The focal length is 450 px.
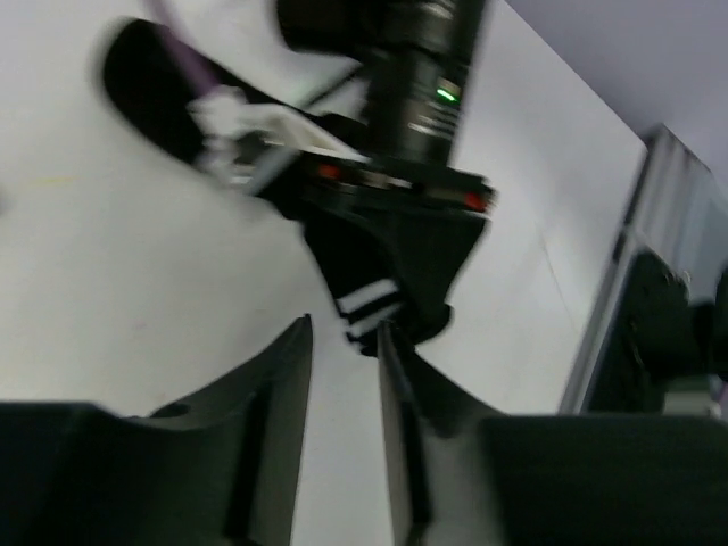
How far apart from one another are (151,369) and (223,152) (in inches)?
4.95

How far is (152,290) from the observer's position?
0.829 ft

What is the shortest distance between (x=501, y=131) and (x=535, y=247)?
11.4cm

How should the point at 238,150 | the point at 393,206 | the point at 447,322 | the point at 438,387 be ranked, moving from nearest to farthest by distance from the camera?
1. the point at 438,387
2. the point at 238,150
3. the point at 393,206
4. the point at 447,322

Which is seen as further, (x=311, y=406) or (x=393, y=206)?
(x=311, y=406)

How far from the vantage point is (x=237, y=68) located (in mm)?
312

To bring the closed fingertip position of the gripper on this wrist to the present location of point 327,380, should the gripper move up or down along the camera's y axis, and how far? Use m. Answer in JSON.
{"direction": "down", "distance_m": 0.049}

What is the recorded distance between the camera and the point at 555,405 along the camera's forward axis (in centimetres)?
35.6

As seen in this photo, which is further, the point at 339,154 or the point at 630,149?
the point at 630,149

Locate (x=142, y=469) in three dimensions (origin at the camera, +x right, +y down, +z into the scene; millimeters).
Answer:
(-21, 19, 42)

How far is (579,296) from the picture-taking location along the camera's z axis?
1.314 feet

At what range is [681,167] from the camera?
530mm

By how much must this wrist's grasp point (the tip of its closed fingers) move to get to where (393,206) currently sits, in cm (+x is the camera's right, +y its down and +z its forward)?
(2.2, -5.4, 8.4)

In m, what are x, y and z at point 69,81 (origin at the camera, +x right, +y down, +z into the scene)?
(-0.175, -0.116, 0.263)

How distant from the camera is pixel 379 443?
28.6 cm

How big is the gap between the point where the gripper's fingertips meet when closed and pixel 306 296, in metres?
0.145

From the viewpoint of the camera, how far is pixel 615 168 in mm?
477

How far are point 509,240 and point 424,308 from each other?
0.456 feet

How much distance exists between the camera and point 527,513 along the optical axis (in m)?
0.029

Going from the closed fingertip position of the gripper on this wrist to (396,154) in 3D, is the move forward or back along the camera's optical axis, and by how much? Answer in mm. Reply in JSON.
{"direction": "forward", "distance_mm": 87}

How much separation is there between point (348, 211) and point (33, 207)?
17.2cm

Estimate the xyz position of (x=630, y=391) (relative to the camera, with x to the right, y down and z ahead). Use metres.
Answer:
(0.232, 0.100, 0.380)

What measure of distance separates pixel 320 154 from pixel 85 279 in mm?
145

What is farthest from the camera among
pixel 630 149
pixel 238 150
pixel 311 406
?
pixel 630 149

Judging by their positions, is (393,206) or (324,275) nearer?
(393,206)

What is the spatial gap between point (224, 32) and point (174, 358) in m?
0.231

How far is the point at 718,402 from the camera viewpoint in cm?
43.9
